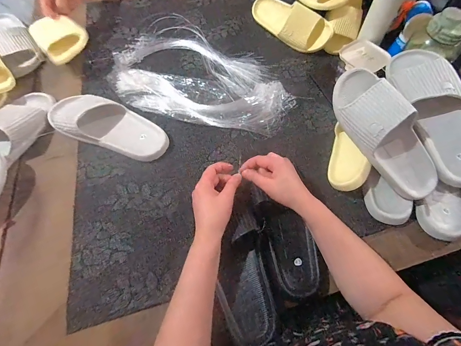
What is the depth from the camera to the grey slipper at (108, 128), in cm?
57.3
